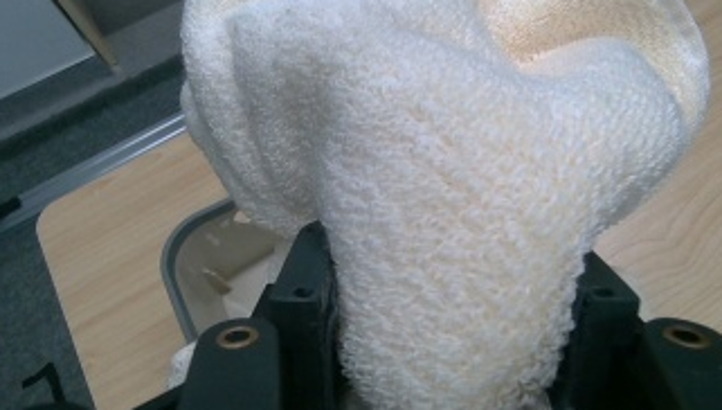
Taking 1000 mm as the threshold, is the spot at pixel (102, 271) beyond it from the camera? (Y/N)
N
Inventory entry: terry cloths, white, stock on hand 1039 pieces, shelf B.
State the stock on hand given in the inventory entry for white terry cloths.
1039 pieces
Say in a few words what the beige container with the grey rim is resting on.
On the light wood tabletop
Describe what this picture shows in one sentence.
A black gripper holds a fluffy cream-white towel above a light wood tabletop, with a beige and grey container partly visible behind it.
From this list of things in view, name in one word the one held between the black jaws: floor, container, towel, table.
Towel
